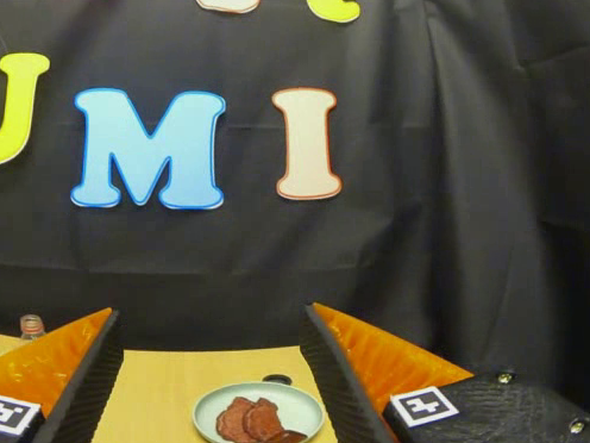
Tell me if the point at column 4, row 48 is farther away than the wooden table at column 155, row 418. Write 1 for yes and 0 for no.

1

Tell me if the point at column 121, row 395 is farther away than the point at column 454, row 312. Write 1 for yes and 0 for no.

0

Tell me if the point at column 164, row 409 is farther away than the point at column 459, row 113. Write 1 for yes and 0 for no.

0

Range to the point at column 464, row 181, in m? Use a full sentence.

The point at column 464, row 181 has a depth from the camera of 0.863 meters.

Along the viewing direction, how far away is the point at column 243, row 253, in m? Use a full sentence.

In this image, the depth of the point at column 243, row 253 is roughly 0.884 meters.

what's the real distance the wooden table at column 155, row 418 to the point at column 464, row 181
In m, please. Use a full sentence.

The distance separating the wooden table at column 155, row 418 and the point at column 464, row 181 is roughly 0.839 meters.

